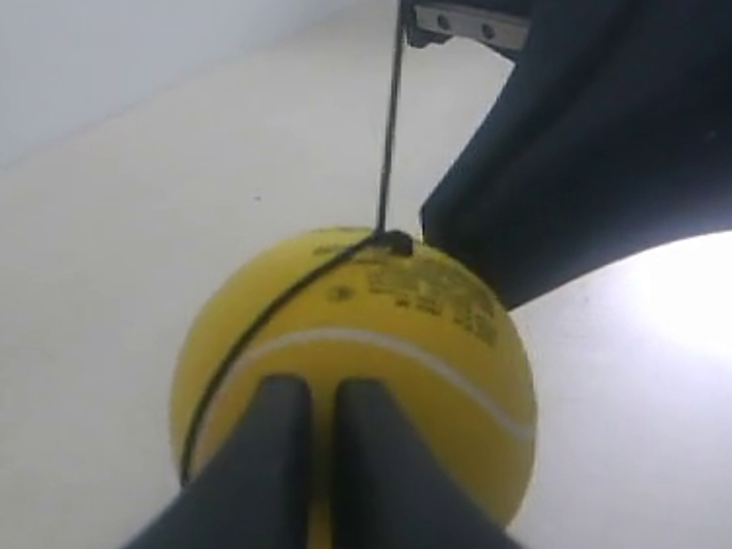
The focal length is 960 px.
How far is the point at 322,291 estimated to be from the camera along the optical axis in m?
0.134

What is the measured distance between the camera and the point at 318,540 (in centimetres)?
11.4

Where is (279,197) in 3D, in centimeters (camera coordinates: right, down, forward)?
(-5.7, -5.0, 62.0)

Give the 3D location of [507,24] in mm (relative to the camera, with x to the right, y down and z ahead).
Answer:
(34, -61, 232)

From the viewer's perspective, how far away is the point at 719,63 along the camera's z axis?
171 millimetres

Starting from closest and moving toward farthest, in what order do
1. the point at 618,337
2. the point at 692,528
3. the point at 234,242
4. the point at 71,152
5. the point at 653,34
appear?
1. the point at 653,34
2. the point at 692,528
3. the point at 618,337
4. the point at 234,242
5. the point at 71,152

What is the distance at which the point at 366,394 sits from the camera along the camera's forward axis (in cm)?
11.0

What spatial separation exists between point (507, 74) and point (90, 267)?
470 mm

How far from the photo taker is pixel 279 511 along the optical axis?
8.4 centimetres

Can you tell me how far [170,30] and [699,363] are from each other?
485 mm

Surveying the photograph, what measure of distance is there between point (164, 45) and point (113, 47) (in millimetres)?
62

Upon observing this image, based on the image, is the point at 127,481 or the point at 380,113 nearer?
the point at 127,481

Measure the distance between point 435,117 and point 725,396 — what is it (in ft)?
1.219

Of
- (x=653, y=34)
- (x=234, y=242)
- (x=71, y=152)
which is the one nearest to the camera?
(x=653, y=34)

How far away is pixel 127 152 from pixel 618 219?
543 mm

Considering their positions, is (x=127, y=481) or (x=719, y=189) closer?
(x=719, y=189)

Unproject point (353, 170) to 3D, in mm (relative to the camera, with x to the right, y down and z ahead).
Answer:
(-9, -73, 666)

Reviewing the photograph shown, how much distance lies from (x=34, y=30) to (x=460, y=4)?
1.503 feet

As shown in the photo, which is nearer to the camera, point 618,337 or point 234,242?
point 618,337

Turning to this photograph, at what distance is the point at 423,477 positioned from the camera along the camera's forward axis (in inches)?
3.60

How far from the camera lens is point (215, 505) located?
8.4 centimetres

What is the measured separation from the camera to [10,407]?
0.423 m

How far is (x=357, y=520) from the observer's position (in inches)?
3.43
